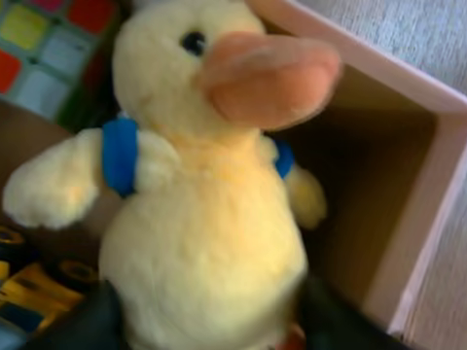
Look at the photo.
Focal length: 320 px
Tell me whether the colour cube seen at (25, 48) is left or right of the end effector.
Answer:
left
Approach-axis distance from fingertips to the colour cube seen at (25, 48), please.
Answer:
0.062 metres
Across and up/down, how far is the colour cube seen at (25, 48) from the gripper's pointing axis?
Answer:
left 0.074 metres / up 0.063 metres
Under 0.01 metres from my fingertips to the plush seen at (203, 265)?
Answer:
no
